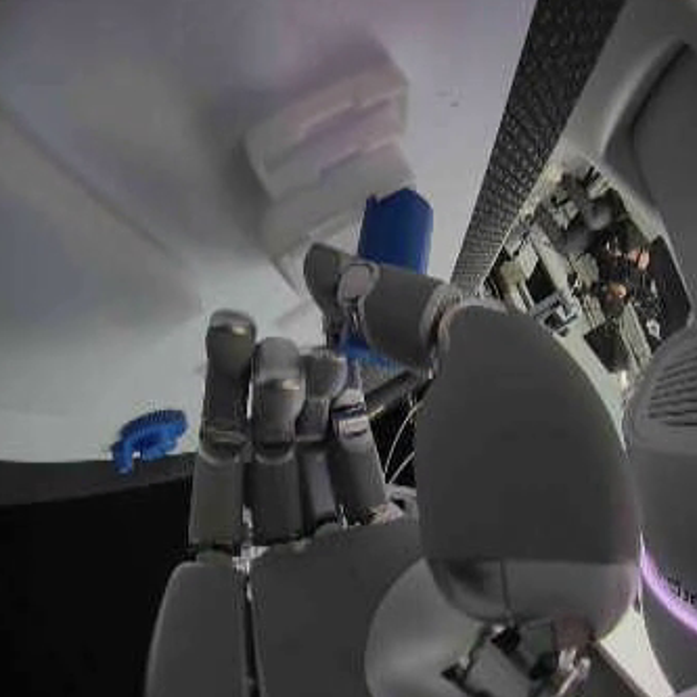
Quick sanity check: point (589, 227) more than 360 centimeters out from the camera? no
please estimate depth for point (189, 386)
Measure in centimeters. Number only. 20.4
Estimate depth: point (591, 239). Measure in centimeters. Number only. 180.7
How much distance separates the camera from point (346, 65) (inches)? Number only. 3.1
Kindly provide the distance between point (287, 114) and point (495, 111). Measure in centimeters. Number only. 10.6
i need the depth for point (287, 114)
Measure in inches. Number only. 3.3
